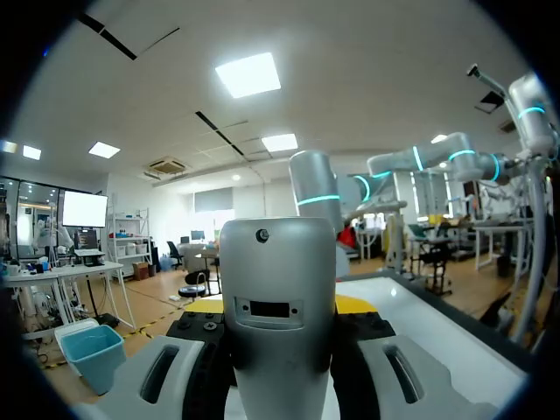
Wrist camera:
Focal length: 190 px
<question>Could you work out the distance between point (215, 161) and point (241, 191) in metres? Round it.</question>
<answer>About 1.4 m.</answer>
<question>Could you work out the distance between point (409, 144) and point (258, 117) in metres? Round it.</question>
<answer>About 3.3 m.</answer>
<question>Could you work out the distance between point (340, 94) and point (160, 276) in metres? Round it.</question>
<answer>About 5.1 m.</answer>
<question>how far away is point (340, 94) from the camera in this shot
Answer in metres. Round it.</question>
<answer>About 2.0 m.</answer>
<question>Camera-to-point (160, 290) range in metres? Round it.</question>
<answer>About 2.6 m.</answer>
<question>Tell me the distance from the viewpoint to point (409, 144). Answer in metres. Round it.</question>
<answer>About 3.3 m.</answer>
